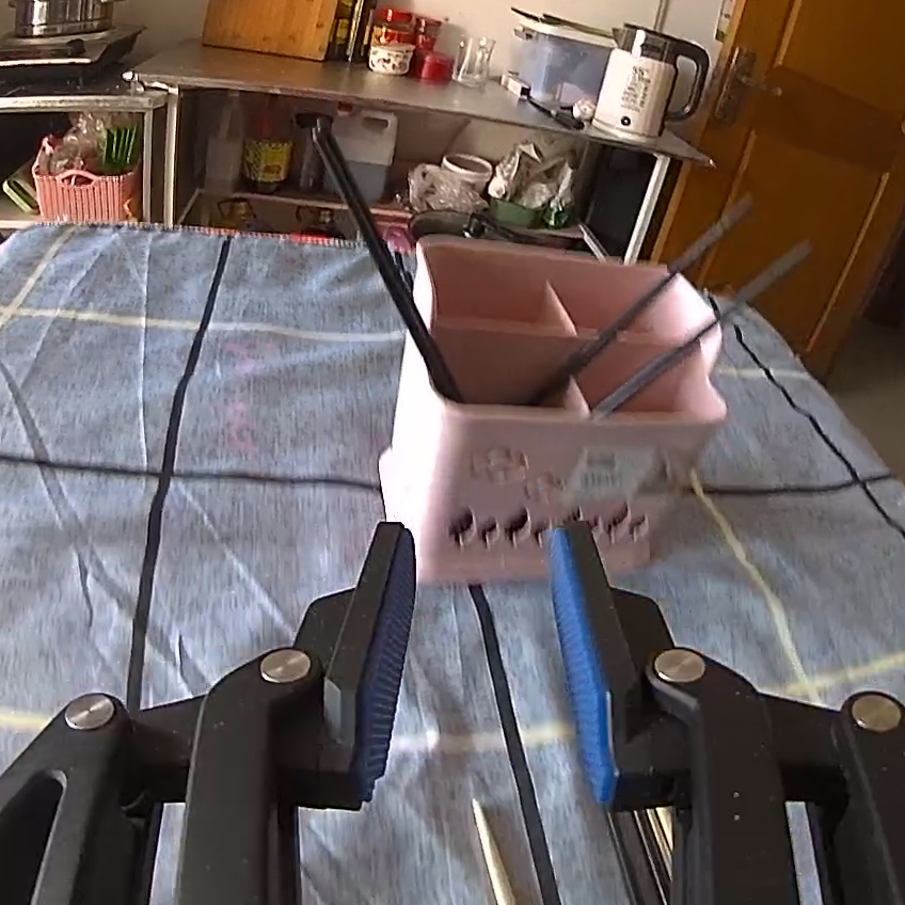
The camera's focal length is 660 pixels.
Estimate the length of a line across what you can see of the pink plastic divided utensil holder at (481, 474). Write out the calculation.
True size ≈ 17.0 cm
Edges: (530, 577), (581, 257)
Apparent size = √((581 - 530)² + (577 - 257)²) = 324 px
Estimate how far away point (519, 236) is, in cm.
146.1
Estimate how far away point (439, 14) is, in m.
1.454
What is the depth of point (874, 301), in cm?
286.2
